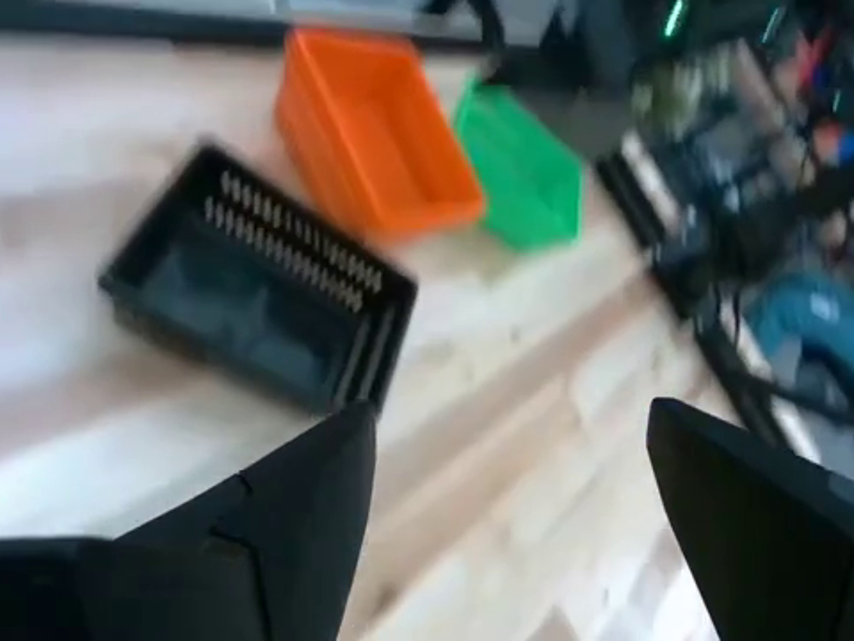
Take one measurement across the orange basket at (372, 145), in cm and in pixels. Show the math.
True size ≈ 12.8 cm
Opposite edges: (297, 166), (437, 100)
Size in the image = sqrt((437 - 297)^2 + (166 - 100)^2) = 155 px
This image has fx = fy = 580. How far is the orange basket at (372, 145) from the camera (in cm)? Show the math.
Distance = focal length * true size / size in the image = 580 * 12.8 / 155 = 47.9 cm
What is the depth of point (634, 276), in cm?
73.5
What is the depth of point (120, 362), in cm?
30.7
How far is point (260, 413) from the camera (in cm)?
34.6
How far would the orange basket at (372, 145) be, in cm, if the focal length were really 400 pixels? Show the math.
Distance = focal length * true size / size in the image = 400 * 12.8 / 155 = 33.0 cm
